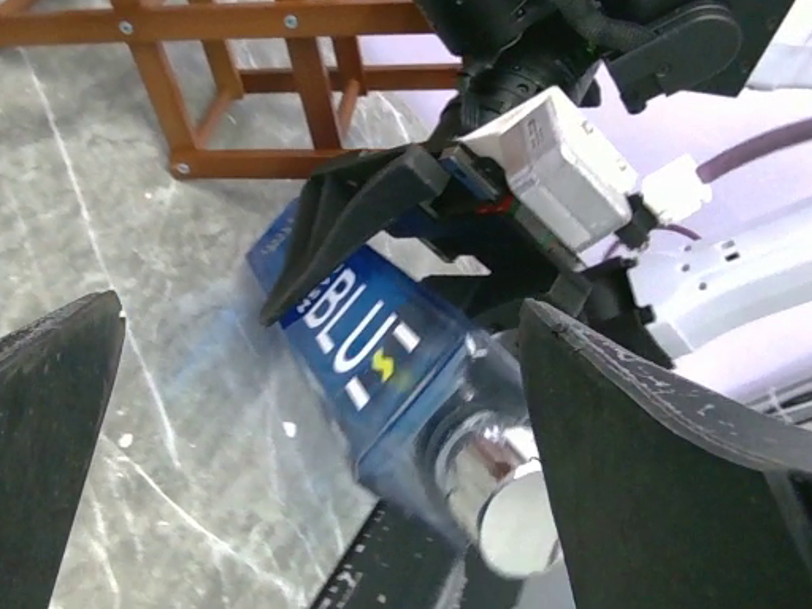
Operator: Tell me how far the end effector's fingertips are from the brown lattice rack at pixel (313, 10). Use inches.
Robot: Roughly 11.9 in
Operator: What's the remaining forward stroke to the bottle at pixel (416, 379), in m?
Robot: Roughly 0.017 m
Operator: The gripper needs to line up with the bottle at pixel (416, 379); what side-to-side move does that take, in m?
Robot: Right: 0.027 m
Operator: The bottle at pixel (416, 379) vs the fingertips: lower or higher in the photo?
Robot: Lower
